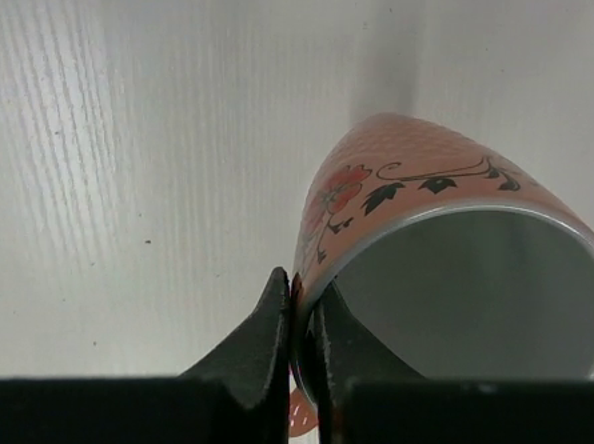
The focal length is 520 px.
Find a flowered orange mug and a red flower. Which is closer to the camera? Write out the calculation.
Flowered orange mug: pixel (467, 268), depth ≈ 17.8 cm
Red flower: pixel (343, 186), depth ≈ 13.8 cm
Comparison: 13.8 < 17.8
Closer: red flower
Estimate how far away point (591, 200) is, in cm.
28.6
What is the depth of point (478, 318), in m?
0.170
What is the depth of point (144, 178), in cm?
25.5
